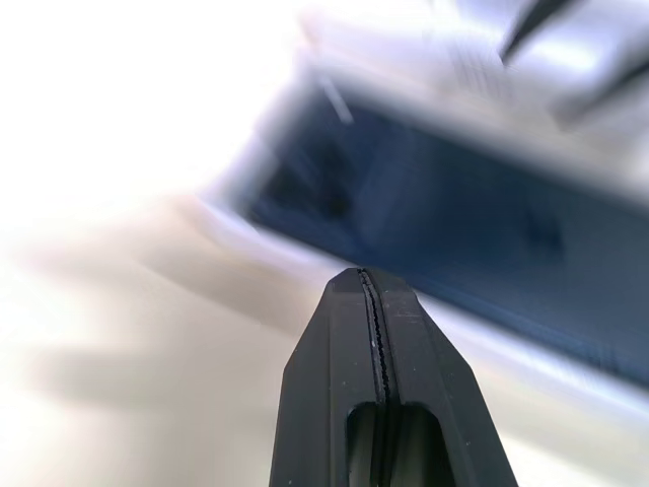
Tell me how far into the scene the point at 91,367 sits, measured from the camera. (Unit: cm) No need to be exact.
13
How far does the point at 315,327 lie from the point of view of this shot (cm)? No need to be exact.
7
is the point at 323,300 behind the point at 150,296 depth-wise
No.
Range to the point at 341,352 (cm)? No need to be exact.
6
Measure the point at 150,296 to the point at 402,335, straight line. (Unit: cm) No need to be exact.
11
Compute the depth of the point at 402,335 in camera coordinates. (Unit: cm) No need to be exact.
7
Could you estimate how far the point at 317,371 is from the camera (cm)? No need to be exact.
6
Measure the straight-line distance from the point at 317,371 to the point at 91,367. (Unit: cm) No need to be exact.
10
